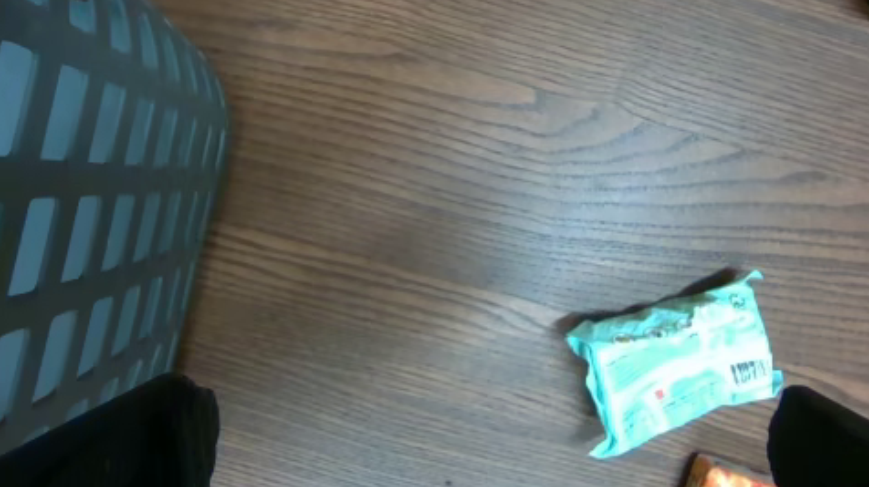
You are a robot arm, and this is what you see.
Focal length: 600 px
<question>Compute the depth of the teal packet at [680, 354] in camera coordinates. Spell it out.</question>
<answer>Thirty-three centimetres.</answer>
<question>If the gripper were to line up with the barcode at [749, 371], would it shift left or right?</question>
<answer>Right.</answer>
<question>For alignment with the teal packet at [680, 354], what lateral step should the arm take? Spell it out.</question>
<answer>Eleven centimetres to the right.</answer>
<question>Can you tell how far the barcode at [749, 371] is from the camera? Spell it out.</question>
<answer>Thirty-four centimetres.</answer>
